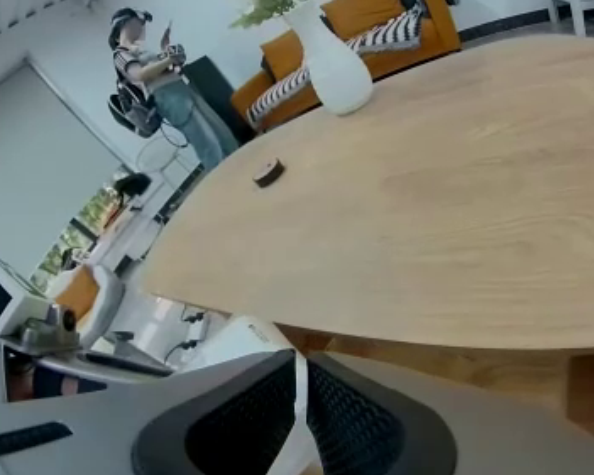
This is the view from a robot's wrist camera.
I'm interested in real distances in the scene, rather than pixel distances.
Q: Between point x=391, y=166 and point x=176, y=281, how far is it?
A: About 0.36 metres
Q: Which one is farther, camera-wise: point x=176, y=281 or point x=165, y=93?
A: Point x=165, y=93
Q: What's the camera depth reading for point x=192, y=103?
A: About 1.45 metres
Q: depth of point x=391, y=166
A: About 0.26 metres
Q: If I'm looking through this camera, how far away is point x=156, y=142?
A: About 2.56 metres
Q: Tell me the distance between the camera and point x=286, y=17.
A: About 0.33 metres
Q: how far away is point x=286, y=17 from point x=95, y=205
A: About 2.91 metres
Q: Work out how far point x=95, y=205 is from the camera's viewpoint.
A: About 2.32 metres
